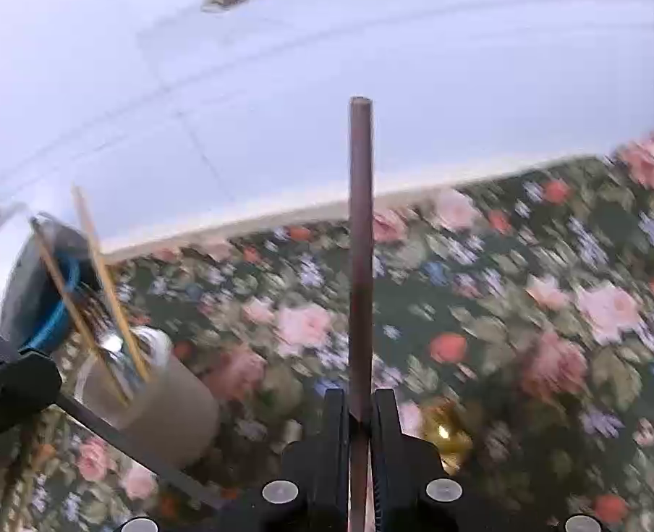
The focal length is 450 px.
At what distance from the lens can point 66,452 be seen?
1.259 feet

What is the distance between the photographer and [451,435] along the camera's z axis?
0.276 metres

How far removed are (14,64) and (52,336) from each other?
31.9cm

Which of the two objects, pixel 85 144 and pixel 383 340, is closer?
pixel 383 340

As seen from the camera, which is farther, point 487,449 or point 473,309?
point 473,309

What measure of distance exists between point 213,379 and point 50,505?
23.3 cm

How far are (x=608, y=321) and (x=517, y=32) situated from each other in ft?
0.788

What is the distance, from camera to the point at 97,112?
401mm

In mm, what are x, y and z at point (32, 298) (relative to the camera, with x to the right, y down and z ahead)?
(-396, 37, 504)

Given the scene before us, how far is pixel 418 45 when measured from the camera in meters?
0.324

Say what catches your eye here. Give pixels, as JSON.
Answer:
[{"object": "dark brown chopstick", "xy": [362, 221]}]

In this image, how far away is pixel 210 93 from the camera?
0.381 metres

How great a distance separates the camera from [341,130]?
0.395 meters

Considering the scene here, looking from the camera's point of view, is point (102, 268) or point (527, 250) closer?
point (102, 268)

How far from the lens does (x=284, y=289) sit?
43.5 cm

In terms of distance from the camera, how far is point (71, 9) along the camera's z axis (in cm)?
31.5

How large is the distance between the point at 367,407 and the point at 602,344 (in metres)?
0.263

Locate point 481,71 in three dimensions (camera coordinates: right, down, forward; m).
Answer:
(0.125, -0.163, 0.330)
